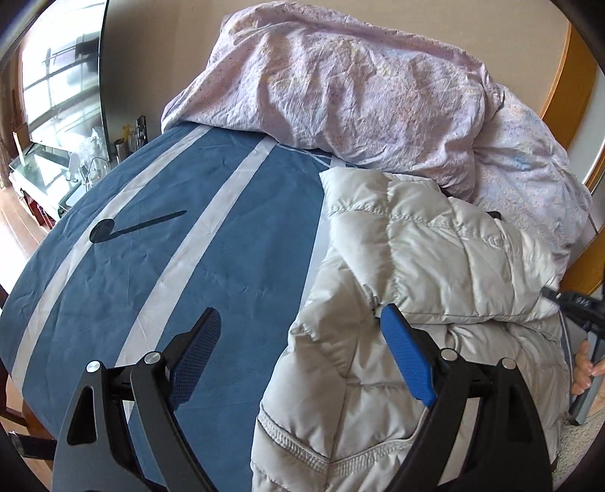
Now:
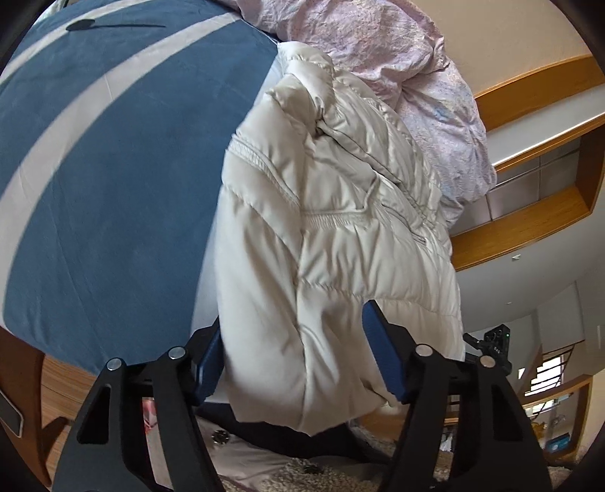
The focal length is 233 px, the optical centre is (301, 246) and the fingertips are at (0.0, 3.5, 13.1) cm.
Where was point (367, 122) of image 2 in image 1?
[438, 275]
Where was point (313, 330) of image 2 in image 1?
out of view
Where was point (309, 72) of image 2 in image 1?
[353, 236]
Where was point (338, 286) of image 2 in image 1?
out of view
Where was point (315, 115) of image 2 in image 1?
[370, 306]
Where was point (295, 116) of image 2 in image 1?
[336, 335]
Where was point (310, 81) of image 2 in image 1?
[354, 257]
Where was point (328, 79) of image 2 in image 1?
[379, 230]
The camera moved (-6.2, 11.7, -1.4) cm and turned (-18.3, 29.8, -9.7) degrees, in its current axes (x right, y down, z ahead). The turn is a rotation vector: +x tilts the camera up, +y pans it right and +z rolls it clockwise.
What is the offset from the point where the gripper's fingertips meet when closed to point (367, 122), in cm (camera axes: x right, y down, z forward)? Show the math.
In image 1: (438, 275)
Lens distortion: too large to triangulate
Estimated depth: about 23.9 cm
Right of the camera: about 7.7 cm
Down from the camera: about -14.5 cm
From the fingertips = (right, down, depth) - fingertips = (7.7, -14.5, 23.9) - (0.0, 3.5, 13.1) = (7.7, -18.0, 10.8) cm
Between the fingers? no
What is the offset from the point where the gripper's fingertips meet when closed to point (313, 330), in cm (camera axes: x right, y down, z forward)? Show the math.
In image 1: out of view, so can't triangulate
Estimated depth: about 10.4 cm
Right of the camera: about 0.5 cm
Down from the camera: about 3.9 cm
From the fingertips = (right, down, depth) - fingertips = (0.5, 3.9, 10.4) - (0.0, 3.5, 13.1) = (0.5, 0.4, -2.7) cm
Between the fingers? maybe
